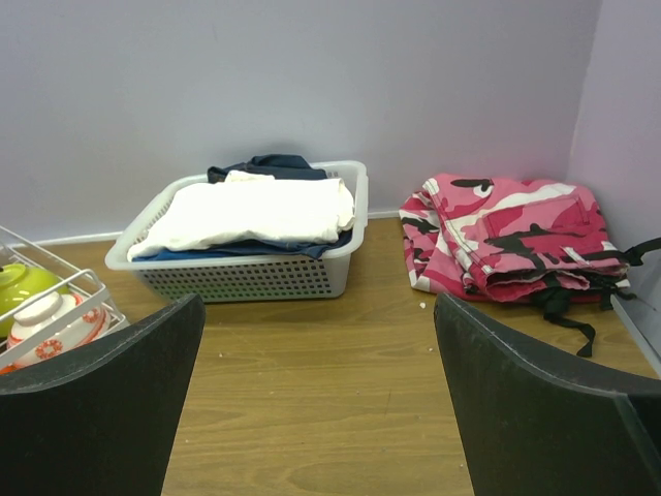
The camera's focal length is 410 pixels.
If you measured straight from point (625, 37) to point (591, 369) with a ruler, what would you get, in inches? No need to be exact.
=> 24 inches
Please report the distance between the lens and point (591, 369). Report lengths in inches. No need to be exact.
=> 3 inches
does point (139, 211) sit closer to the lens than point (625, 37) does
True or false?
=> False
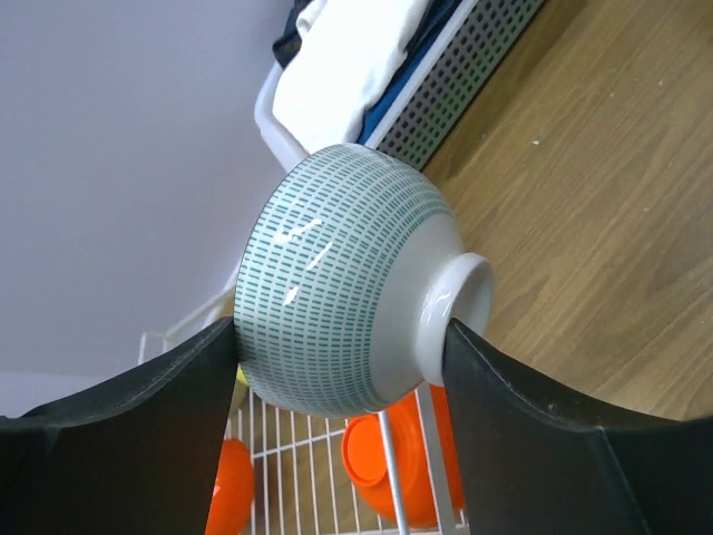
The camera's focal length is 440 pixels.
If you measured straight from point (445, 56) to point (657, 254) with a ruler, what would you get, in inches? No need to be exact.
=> 9 inches
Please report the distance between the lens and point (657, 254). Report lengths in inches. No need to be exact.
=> 12 inches
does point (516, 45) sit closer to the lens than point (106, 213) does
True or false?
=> True
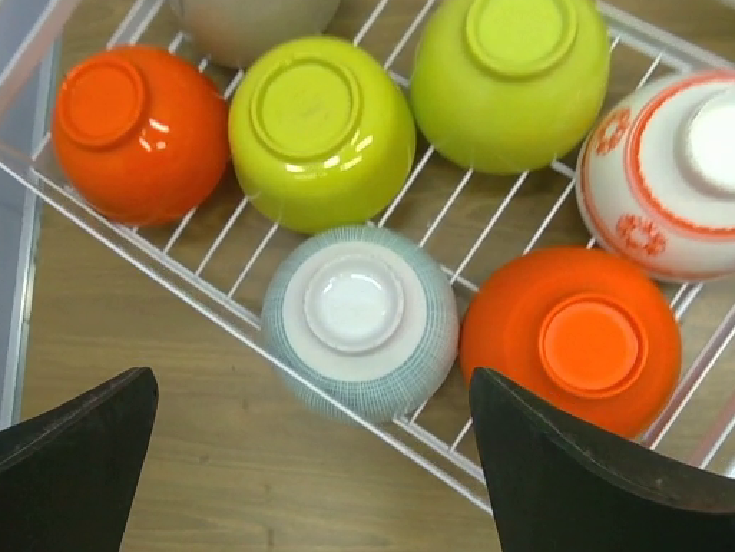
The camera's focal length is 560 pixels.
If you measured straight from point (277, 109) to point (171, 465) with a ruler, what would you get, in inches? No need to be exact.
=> 10 inches
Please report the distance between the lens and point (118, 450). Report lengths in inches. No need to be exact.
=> 5 inches
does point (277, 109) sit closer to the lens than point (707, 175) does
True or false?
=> False
